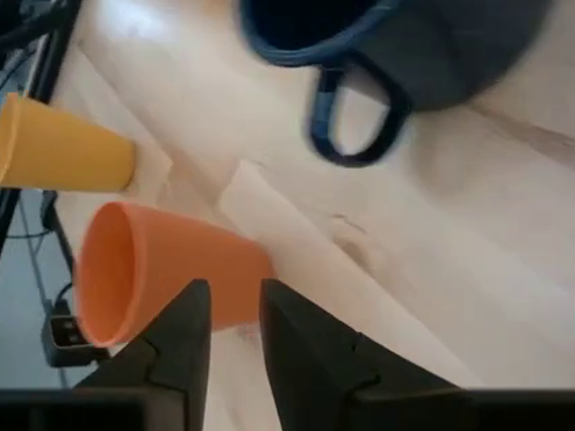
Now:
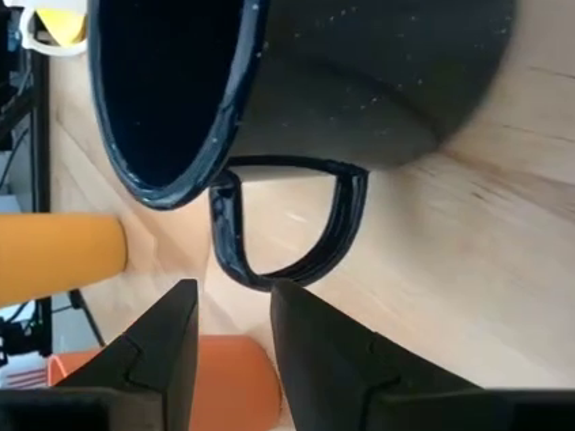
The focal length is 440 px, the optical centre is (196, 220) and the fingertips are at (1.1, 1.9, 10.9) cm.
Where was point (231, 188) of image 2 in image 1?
[342, 71]
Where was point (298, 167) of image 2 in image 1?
[378, 85]
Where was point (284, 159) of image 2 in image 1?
[378, 72]
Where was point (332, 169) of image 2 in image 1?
[395, 96]
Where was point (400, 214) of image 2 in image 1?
[422, 149]
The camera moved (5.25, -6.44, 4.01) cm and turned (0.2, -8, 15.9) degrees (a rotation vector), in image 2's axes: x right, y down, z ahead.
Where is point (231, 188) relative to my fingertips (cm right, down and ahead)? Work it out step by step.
Match in image 1: (342, 71)
Lens distortion: small
With the camera's turn undone = (342, 71) rotated by (-0.2, 8, -15.9) degrees = (363, 20)
Parallax in y = 20 - 188 = -168 px
Pixels from centre = 20 - 220 = -200 px
Depth = (focal length * move down - pixels from centre * move ahead) / parallax = (440 * (-6.44) - (-200) * 4.01) / (-168) = (-2833.6 - (-802)) / (-168) = -2031.6 / (-168) = 12.1 cm
Right of the camera = (x - centre x) * depth / focal length = (231 - 196) * 12.1 / 440 = 1.0 cm
Down from the camera = (y - centre y) * depth / focal length = (188 - 220) * 12.1 / 440 = -0.9 cm
From the fingertips = (right, down, depth) - fingertips = (1.0, -0.9, 12.1) - (1.1, 1.9, 10.9) = (-0.1, -2.8, 1.2) cm
Would closing now pinch that exact spot? no
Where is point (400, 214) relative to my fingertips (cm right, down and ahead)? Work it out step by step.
Match in image 1: (422, 149)
Lens distortion: small
With the camera's turn undone = (422, 149) rotated by (-0.2, 8, -15.9) degrees = (474, 72)
Parallax in y = 72 - 214 = -142 px
Pixels from centre = 72 - 220 = -148 px
Depth = (focal length * move down - pixels from centre * move ahead) / parallax = (440 * (-6.44) - (-148) * 4.01) / (-142) = (-2833.6 - (-593.48)) / (-142) = -2240.12 / (-142) = 15.8 cm
Right of the camera = (x - centre x) * depth / focal length = (400 - 196) * 15.8 / 440 = 7.3 cm
Down from the camera = (y - centre y) * depth / focal length = (214 - 220) * 15.8 / 440 = -0.2 cm
From the fingertips = (right, down, depth) - fingertips = (7.3, -0.2, 15.8) - (1.1, 1.9, 10.9) = (6.2, -2.1, 4.9) cm
Would closing now pinch that exact spot? no
